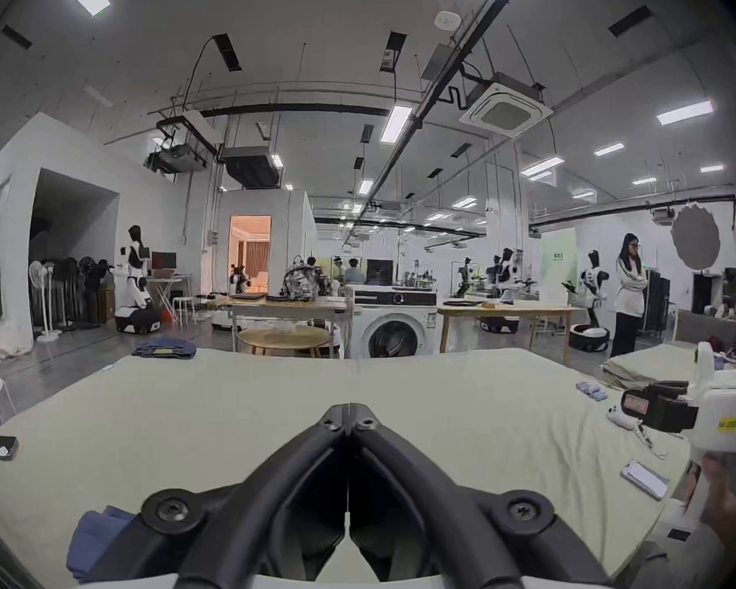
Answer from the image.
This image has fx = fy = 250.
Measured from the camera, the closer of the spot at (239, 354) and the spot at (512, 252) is the spot at (239, 354).
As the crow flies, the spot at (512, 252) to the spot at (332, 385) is 15.3 ft.
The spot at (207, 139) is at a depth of 11.5 ft.
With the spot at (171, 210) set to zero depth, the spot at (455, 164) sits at 12.6 ft.
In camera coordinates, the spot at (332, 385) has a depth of 2.8 ft.
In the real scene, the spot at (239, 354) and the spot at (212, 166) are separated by 20.4 ft, point to point.
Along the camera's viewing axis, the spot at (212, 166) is 16.5 ft out.
